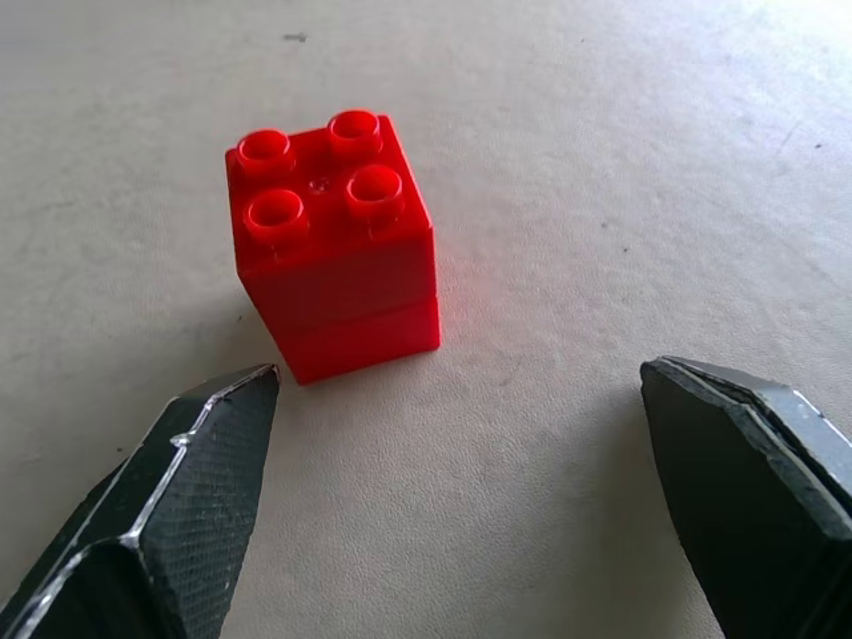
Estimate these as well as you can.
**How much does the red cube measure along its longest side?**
Roughly 45 mm at its longest.

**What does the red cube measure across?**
Roughly 30 mm.

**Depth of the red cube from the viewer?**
It's roughly 83 mm from the lens.

